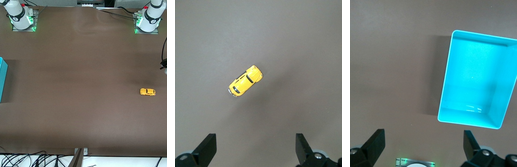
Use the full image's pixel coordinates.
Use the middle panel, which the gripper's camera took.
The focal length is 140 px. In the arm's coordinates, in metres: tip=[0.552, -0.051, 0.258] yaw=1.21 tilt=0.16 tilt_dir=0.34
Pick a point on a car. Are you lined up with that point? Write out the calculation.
Car: pixel (245, 81)
Spot straight below the gripper: (252, 87)
Gap right in the image ≈ -0.020 m
Gap up in the image ≈ 0.024 m
Image right, in the arm's axes = (cos(yaw), sin(yaw)) = (cos(1.21), sin(1.21)) = (0.353, 0.936)
Image up, in the arm's axes = (-sin(yaw), cos(yaw)) = (-0.936, 0.353)
Move = gap right × image right + gap up × image up = -0.020 × (0.353, 0.936) + 0.024 × (-0.936, 0.353) = (-0.030, -0.010) m
Target = tip + move = (0.552, -0.051) + (-0.030, -0.010) = (0.522, -0.061) m
Distance to move = √((-0.030)² + (-0.010)²) = 0.032 m
Lined up (within 0.02 m)? 0.032 ≥ 0.02, so no
